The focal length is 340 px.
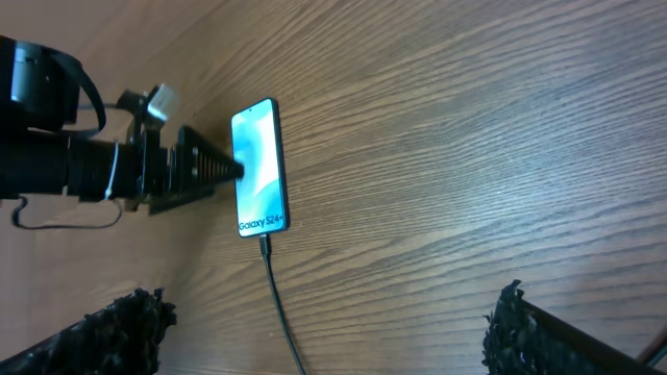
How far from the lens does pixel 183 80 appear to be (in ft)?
1.691

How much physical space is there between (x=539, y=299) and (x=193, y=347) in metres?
0.404

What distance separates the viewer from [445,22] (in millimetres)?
300

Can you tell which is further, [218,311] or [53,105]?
[218,311]

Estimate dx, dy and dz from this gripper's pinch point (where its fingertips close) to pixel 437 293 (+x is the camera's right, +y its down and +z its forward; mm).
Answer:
(89, 54, 184)

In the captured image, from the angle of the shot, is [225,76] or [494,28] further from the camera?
[225,76]

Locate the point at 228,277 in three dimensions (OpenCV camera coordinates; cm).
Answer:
(-12.5, 11.3, 41.5)

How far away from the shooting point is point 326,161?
0.352 meters

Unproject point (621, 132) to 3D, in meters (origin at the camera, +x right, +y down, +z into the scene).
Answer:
(0.195, -0.036, 0.225)

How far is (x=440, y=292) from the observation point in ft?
0.910

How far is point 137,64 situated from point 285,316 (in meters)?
0.527

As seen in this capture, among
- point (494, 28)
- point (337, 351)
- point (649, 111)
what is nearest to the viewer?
point (649, 111)

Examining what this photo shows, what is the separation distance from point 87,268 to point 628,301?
76.7cm

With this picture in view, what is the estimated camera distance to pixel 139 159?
33.2 cm

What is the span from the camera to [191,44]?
51.6cm

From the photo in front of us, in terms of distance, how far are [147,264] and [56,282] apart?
0.341m

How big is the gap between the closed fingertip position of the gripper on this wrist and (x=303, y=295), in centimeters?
26.9

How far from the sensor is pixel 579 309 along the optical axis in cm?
22.7

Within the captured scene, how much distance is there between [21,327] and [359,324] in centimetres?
86.7

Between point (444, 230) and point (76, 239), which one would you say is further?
point (76, 239)

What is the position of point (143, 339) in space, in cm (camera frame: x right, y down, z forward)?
(-4.6, 3.8, 8.3)

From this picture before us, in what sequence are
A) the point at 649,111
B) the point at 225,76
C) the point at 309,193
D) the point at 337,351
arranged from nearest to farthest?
the point at 649,111, the point at 337,351, the point at 309,193, the point at 225,76

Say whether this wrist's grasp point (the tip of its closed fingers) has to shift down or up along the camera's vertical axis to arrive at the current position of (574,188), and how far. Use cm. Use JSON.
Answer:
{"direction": "up", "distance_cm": 3.4}

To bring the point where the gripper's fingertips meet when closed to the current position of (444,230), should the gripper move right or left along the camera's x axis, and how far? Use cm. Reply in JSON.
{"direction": "right", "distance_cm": 9.5}

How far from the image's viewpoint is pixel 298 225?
1.196 ft

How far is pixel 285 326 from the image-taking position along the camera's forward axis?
0.359m

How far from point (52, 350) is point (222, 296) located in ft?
1.251
